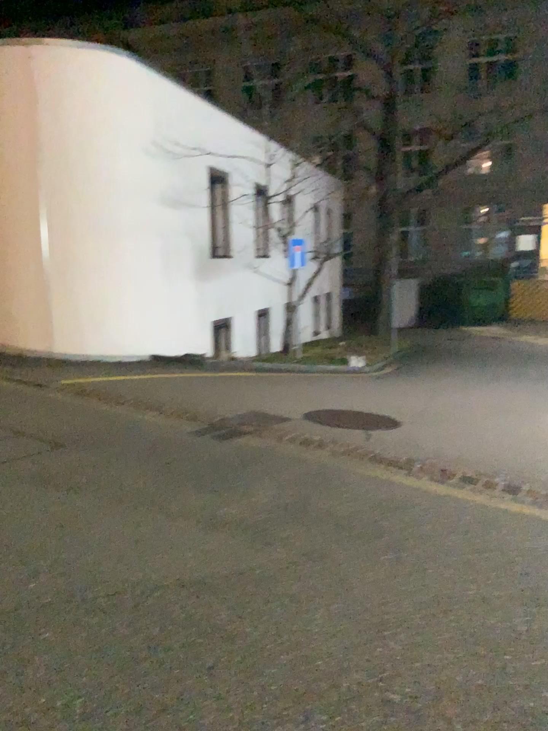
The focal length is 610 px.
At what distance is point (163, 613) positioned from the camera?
104 inches

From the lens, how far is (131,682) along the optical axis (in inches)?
86.9

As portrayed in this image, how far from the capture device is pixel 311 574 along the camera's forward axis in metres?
3.03

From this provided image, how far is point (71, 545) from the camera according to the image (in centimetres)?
324

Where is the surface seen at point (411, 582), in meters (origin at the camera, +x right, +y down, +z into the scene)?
(0.67, 1.10, 2.97)

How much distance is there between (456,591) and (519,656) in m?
0.48

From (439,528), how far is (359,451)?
143cm

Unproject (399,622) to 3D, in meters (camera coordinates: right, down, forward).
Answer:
(0.55, 1.15, 2.63)

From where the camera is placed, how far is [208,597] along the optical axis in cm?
279

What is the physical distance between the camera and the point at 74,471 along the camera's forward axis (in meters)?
4.34

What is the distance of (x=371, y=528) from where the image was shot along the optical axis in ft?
11.8

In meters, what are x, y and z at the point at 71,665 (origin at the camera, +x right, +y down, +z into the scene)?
(-0.76, 1.16, 2.29)

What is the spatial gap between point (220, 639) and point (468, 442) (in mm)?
3118

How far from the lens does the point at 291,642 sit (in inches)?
97.1

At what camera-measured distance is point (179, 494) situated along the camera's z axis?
401 centimetres

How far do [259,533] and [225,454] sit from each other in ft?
4.77

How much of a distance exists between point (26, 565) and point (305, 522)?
1.56 metres
